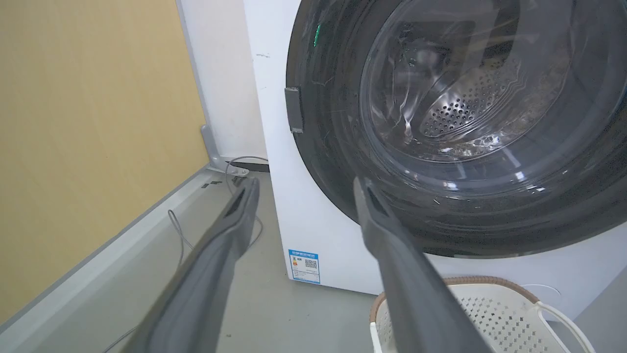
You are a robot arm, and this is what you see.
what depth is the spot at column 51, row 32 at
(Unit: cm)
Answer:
50.4
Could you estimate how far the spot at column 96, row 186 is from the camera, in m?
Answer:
0.659
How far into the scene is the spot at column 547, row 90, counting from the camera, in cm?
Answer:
30.6
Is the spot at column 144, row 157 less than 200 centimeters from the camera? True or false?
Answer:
True
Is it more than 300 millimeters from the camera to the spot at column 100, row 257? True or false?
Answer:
True
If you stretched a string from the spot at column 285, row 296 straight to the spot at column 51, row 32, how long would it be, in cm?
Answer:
83.2
